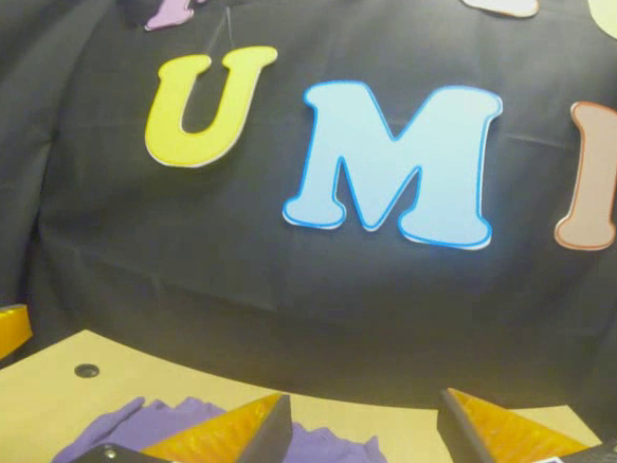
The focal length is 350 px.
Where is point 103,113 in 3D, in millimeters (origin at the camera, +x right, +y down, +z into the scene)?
(-547, -342, 721)

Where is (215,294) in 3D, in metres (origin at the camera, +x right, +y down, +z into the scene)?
(-0.176, 0.129, 0.608)

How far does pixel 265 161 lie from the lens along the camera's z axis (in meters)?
0.593

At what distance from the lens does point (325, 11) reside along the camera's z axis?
0.585m

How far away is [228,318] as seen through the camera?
23.64 inches

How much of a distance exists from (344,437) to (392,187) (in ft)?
1.484

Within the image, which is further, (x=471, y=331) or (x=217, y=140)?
(x=217, y=140)

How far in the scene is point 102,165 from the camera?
69.6 cm

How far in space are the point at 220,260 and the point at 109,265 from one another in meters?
0.306

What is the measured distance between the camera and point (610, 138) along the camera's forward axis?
41.4 cm

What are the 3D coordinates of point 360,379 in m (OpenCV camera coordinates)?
(0.082, 0.292, 0.537)

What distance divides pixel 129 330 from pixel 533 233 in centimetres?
83.6

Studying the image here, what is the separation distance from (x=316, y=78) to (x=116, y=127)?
0.499 meters

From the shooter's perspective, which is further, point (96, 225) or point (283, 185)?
point (96, 225)

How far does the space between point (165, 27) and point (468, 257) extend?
96.6 cm

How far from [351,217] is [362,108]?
213mm

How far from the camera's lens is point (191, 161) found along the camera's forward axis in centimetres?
62.3

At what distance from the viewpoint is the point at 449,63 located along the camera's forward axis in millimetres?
509

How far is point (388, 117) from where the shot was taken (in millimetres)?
531

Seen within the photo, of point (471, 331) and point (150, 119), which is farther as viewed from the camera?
point (150, 119)

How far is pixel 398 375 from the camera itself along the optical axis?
520 millimetres
